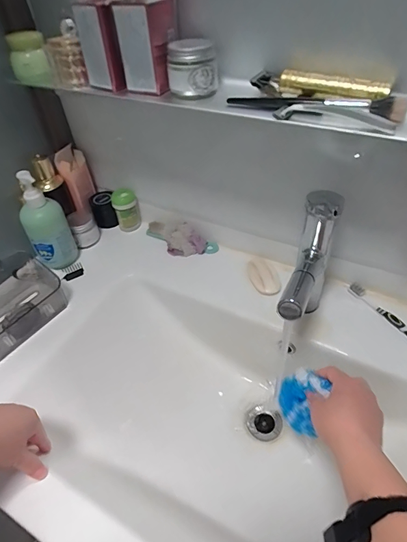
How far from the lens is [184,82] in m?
0.449

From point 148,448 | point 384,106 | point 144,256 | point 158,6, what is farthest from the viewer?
point 144,256

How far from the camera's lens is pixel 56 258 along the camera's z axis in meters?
0.675

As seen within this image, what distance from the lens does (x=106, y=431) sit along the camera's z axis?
60.8cm

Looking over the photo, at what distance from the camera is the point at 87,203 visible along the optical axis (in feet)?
2.615

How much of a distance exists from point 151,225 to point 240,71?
0.340m

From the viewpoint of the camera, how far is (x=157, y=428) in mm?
630

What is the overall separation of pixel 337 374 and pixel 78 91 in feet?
1.690

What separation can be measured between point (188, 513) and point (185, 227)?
0.457 meters

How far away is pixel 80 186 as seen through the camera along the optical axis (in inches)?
30.01

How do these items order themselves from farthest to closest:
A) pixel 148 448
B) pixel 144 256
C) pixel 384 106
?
pixel 144 256
pixel 148 448
pixel 384 106

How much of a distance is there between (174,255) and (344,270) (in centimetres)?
30.7

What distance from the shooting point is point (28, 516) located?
0.413 meters

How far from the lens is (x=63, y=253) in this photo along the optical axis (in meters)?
0.678

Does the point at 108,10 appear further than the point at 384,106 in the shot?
Yes

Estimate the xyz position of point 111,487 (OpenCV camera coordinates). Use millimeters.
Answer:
(-119, 281, 477)

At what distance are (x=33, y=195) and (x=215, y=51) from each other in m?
0.379

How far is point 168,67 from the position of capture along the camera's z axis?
0.444m

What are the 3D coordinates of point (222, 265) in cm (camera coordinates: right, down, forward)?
(3.4, -1.0, 67.1)

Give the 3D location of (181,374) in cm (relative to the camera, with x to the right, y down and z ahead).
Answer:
(-4.0, 18.6, 66.0)

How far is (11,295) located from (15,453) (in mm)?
336

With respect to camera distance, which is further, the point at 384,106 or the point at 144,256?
the point at 144,256
